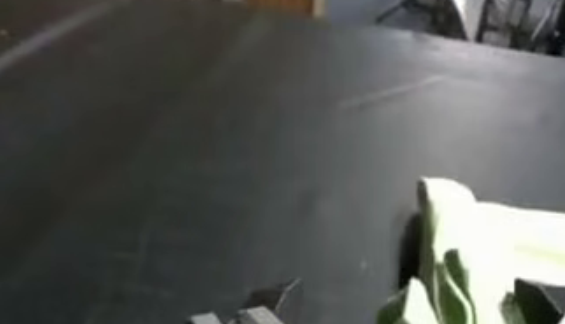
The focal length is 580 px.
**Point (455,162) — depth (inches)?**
approx. 13.2 inches

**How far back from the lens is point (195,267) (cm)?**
approx. 24.3 centimetres

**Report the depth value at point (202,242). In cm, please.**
approx. 25.6 centimetres

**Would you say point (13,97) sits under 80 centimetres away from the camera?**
yes

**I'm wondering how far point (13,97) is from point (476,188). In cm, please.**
approx. 26.6 centimetres

